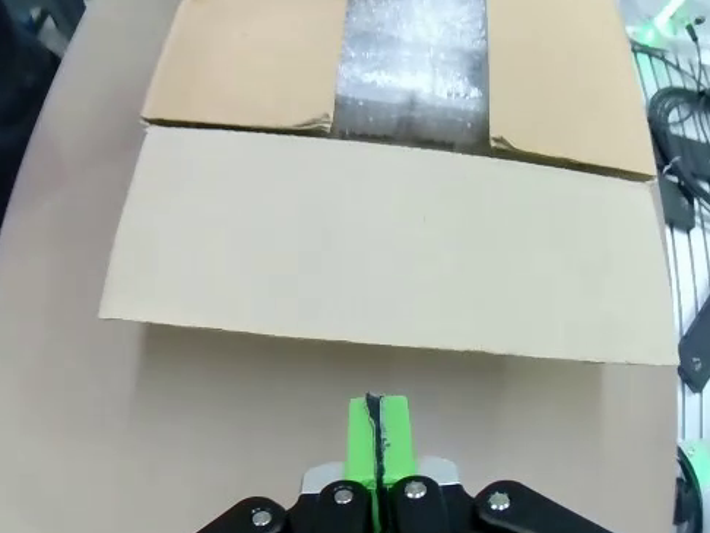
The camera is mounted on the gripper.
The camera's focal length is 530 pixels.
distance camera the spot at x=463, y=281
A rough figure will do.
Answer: The distance between the camera and the spot at x=463, y=281 comes out to 28 cm.
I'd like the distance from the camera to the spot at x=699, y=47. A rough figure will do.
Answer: Relative to the camera, the spot at x=699, y=47 sits at a depth of 66 cm.
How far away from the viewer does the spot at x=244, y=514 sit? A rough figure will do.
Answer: The spot at x=244, y=514 has a depth from the camera of 10 cm.
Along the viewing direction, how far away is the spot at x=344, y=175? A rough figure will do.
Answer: The distance from the camera to the spot at x=344, y=175 is 30 cm.
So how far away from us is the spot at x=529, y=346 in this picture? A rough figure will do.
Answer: The distance between the lens and the spot at x=529, y=346 is 27 cm.
